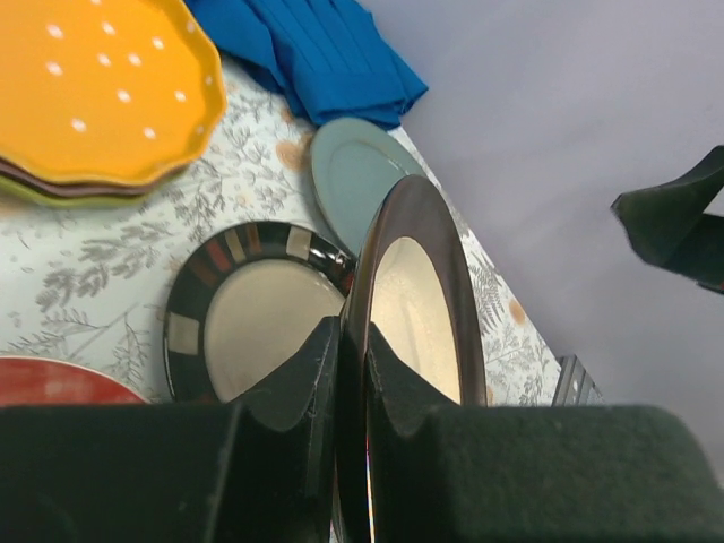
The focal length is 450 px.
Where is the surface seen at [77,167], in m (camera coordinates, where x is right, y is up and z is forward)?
(-0.175, 0.068, 0.279)

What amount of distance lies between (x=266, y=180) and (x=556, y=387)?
20.47 inches

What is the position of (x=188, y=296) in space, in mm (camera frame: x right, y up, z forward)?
(-115, -15, 310)

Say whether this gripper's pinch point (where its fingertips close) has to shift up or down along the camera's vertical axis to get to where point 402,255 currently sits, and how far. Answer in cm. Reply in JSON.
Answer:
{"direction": "up", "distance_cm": 2.8}

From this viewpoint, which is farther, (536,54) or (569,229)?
(569,229)

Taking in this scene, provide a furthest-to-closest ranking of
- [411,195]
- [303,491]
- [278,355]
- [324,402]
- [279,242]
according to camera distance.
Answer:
[279,242], [278,355], [411,195], [324,402], [303,491]

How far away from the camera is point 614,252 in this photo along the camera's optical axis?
0.621 meters

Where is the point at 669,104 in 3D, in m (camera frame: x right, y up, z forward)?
(0.378, 0.204, 0.523)

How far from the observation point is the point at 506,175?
0.651 meters

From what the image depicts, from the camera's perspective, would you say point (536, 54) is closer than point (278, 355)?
No

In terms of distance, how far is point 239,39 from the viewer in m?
0.440

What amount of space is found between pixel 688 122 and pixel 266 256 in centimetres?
52.1

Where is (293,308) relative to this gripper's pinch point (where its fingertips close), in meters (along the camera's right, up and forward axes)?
(-0.050, -0.010, 0.233)

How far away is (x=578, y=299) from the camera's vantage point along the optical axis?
26.78 inches

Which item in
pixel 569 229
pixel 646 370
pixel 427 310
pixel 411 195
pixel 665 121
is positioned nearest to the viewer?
pixel 411 195

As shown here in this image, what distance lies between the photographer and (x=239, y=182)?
1.347 ft

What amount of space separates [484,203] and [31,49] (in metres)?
0.574

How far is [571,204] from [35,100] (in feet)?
2.018

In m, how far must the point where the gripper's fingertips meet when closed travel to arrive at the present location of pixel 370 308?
0.023

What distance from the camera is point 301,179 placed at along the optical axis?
1.534 feet

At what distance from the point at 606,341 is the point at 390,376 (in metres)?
0.717

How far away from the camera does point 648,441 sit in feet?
0.105

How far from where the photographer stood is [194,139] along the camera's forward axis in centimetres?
32.8

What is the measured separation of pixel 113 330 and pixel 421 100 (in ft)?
1.793

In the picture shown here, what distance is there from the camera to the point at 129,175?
0.293 meters

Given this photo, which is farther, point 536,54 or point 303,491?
point 536,54

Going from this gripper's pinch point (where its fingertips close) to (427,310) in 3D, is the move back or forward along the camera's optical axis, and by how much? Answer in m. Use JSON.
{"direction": "forward", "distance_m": 0.097}
